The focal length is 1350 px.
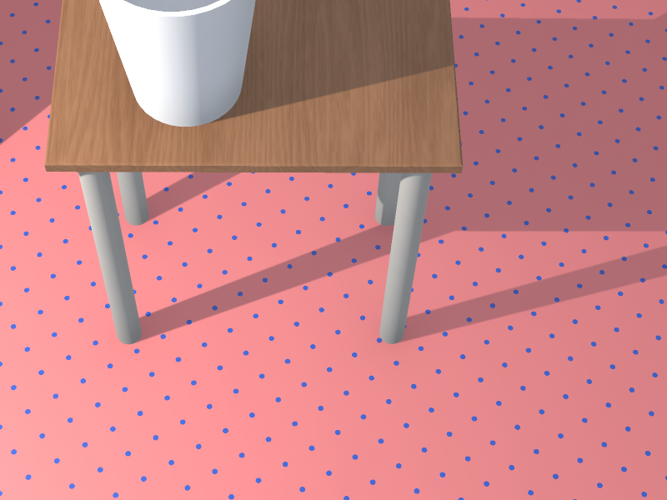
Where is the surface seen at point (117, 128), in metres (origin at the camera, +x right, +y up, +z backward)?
(-0.112, 0.063, -0.702)

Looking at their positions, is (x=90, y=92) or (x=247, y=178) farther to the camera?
(x=247, y=178)

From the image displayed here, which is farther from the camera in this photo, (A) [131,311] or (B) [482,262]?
(B) [482,262]

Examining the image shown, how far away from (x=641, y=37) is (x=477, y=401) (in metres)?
0.333

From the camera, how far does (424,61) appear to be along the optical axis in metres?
0.731

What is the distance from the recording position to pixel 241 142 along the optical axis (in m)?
0.700

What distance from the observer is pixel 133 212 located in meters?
0.908

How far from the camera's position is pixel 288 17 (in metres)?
0.743

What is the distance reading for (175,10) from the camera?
71.0 centimetres

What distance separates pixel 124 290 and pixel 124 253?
37mm

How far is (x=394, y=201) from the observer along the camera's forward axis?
0.904 m

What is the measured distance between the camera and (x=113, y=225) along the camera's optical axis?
754 mm

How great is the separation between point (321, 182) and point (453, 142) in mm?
253

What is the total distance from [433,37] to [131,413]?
0.309m

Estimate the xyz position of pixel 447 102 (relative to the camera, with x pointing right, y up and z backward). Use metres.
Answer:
(0.061, 0.079, -0.717)

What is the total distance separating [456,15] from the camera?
102.7 cm

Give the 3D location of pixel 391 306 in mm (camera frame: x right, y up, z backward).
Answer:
(36, -35, -841)

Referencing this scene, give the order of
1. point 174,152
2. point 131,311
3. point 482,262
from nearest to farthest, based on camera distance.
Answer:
1. point 174,152
2. point 131,311
3. point 482,262

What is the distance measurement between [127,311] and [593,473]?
30.9 cm

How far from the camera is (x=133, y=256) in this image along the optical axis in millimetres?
911

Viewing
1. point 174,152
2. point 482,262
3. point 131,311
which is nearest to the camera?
point 174,152

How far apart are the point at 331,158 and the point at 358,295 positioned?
0.723ft

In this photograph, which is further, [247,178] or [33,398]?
[247,178]
